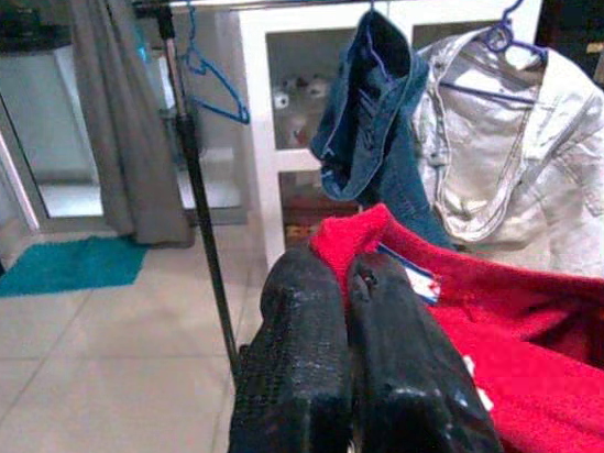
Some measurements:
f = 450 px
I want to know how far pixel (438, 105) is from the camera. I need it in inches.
29.9
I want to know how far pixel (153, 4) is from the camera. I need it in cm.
65.8
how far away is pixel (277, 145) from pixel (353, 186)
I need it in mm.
520
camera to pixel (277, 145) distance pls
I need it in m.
1.181
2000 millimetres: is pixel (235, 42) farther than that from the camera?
No
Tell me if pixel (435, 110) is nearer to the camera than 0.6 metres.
No
